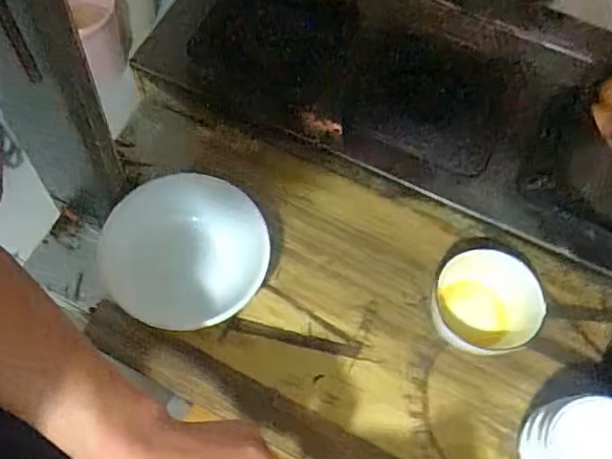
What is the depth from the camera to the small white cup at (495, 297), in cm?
59.3
